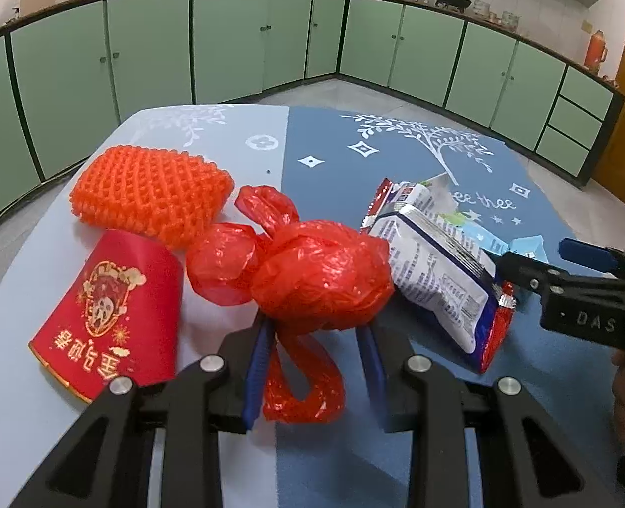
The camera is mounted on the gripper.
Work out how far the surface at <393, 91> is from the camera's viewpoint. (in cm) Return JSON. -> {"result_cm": 208.1}
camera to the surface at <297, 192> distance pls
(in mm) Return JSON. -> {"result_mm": 245}
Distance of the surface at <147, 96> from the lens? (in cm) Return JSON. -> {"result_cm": 117.2}
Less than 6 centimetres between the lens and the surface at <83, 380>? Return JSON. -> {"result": false}
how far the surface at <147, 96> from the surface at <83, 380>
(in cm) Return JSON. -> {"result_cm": 151.0}
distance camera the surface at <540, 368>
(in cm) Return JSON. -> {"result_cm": 14.8}
